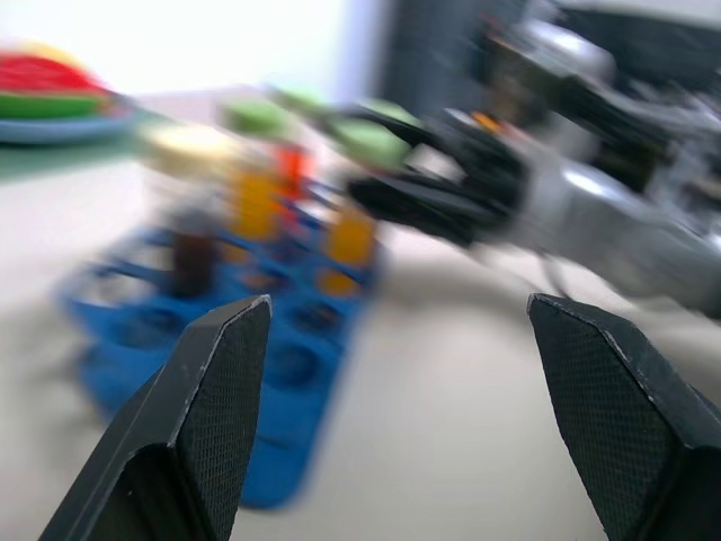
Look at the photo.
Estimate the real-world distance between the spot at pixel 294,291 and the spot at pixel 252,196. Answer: approx 0.062 m
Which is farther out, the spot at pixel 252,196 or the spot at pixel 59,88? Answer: The spot at pixel 59,88 is more distant.
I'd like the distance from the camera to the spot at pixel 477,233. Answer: Looks like 0.282 m.
